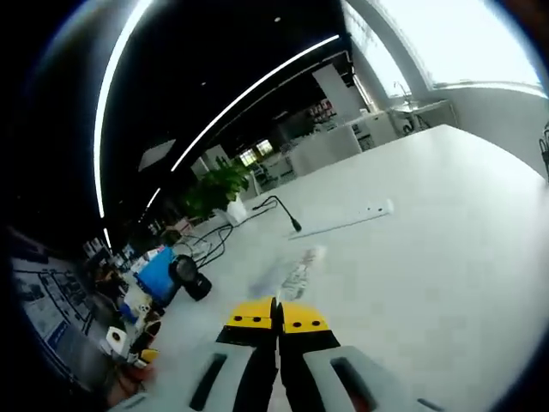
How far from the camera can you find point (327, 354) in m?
0.05

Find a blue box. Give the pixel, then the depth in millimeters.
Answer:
(159, 273), 623 millimeters

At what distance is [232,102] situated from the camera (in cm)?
343.4

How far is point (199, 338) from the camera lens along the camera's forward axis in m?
0.30

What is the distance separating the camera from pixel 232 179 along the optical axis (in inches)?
33.43

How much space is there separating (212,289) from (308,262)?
305 millimetres

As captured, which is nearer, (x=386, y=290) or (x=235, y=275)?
(x=386, y=290)

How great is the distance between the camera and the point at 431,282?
172 mm

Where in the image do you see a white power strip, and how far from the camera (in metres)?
[347, 224], 0.406 metres

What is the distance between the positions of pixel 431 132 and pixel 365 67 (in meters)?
3.94

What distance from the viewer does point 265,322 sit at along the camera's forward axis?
0.249 feet

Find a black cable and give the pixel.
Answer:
(297,225)

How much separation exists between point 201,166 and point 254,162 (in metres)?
1.75

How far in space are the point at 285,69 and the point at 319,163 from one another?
3.85 m

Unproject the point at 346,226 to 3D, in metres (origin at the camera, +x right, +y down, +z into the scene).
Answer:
(0.140, 0.033, 0.403)

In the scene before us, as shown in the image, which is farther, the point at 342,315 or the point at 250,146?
the point at 250,146

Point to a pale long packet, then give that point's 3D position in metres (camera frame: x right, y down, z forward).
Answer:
(297, 275), at (0.022, 0.126, 0.347)

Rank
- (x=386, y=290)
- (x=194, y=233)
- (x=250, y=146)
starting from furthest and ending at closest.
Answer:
(x=250, y=146)
(x=194, y=233)
(x=386, y=290)

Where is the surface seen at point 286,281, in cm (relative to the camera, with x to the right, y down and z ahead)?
(0.2, 13.9, 34.7)

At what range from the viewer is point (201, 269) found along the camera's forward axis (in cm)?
64.2

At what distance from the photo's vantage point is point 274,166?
4346 mm
